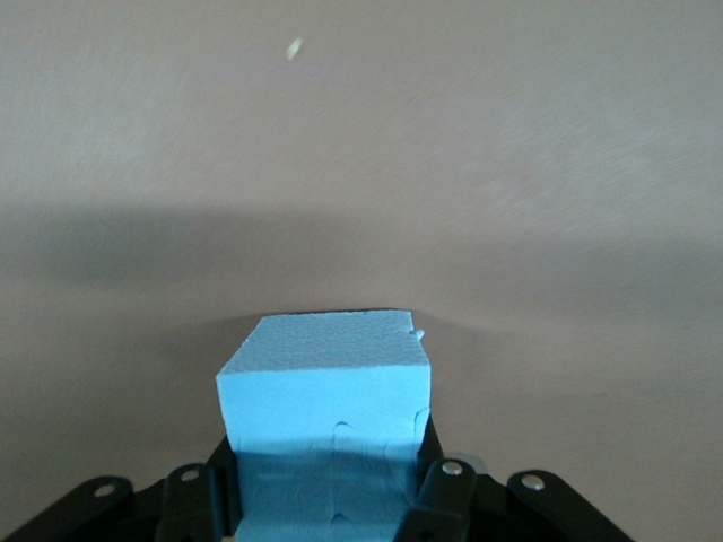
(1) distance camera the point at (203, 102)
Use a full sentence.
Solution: From where the picture was taken, the point at (203, 102) is about 172 millimetres away.
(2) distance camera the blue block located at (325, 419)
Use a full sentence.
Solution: From where the picture was taken, the blue block located at (325, 419) is about 126 millimetres away.
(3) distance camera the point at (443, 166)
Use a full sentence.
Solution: From where the picture was taken, the point at (443, 166) is about 174 millimetres away.
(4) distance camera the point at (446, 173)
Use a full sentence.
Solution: From where the picture was taken, the point at (446, 173) is about 174 millimetres away.
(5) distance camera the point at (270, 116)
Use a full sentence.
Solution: From where the picture was taken, the point at (270, 116) is about 172 millimetres away.
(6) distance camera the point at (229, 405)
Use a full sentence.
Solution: From where the picture was taken, the point at (229, 405) is about 125 millimetres away.
